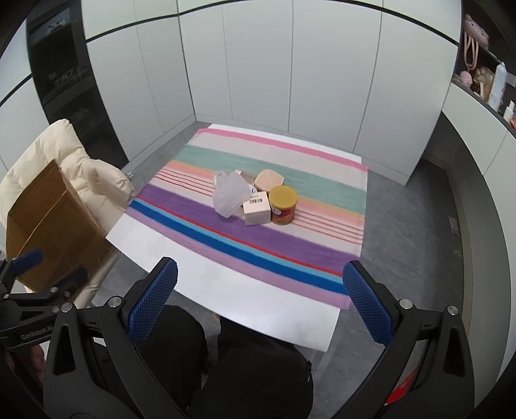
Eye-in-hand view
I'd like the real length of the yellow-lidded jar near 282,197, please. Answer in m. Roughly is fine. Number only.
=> 0.08
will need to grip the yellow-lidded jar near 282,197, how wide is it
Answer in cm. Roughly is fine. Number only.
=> 5
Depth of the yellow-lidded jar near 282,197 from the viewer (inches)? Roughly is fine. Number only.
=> 15
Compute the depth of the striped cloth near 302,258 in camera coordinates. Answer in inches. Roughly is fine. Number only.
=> 14
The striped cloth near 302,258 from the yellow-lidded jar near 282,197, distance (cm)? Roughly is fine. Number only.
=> 12
